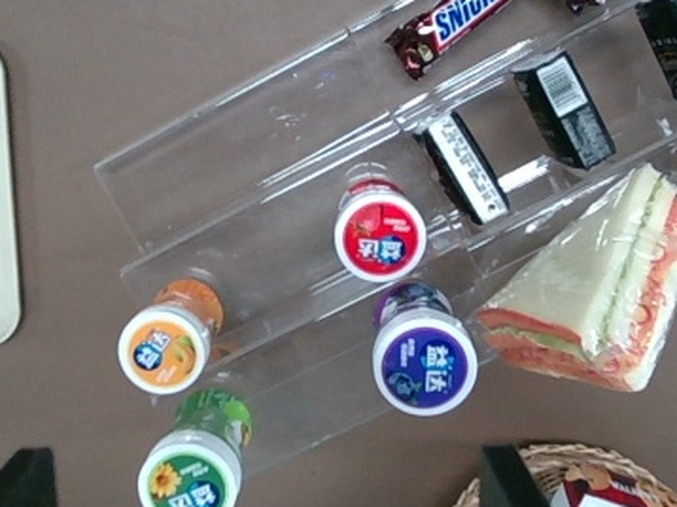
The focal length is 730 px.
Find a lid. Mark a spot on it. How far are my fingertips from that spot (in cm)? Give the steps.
Where the fingertips would meet: at (274, 454), depth ≈ 15.5 cm
Lid: at (191, 468), depth ≈ 40.0 cm
Forward = object depth − fingertip depth = 40.0 − 15.5 = 24.5 cm
Right of the fingertips ≈ -6.1 cm
Down from the fingertips ≈ 9.2 cm
Distance = √(forward² + right² + down²) = √(24.5² + (-6.1)² + 9.2²) = 26.9 cm
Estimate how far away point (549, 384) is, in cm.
62.0
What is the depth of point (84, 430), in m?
0.644
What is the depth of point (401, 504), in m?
0.642
